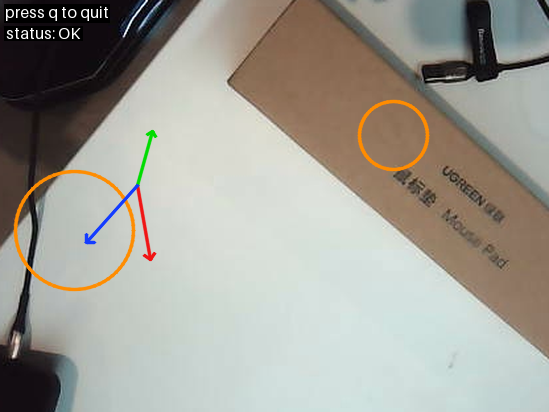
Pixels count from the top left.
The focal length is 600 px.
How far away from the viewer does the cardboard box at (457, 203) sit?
338 mm
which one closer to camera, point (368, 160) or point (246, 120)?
point (368, 160)
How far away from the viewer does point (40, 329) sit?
434 mm
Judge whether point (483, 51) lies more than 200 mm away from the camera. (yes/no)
yes
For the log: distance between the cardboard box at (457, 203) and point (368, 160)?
57 mm
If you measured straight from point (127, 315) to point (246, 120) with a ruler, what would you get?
161 mm
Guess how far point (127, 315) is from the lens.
430 mm
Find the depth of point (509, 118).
392 mm
